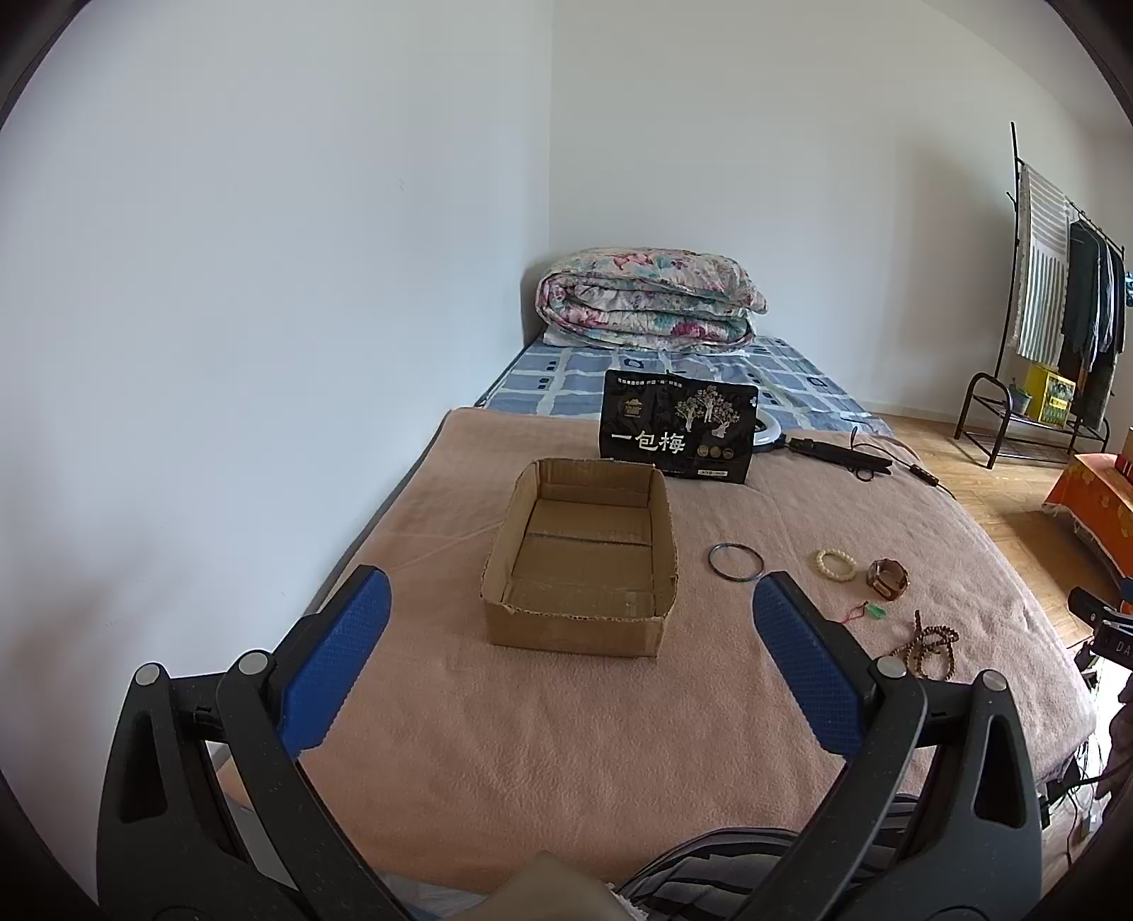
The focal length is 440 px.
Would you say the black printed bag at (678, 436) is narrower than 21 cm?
Yes
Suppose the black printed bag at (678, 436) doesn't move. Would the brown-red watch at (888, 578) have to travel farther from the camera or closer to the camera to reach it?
Farther
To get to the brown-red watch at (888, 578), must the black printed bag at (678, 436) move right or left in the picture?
Right
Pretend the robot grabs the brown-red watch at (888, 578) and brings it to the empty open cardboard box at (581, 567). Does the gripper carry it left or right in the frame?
Left
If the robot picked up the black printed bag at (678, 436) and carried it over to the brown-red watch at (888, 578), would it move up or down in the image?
Down
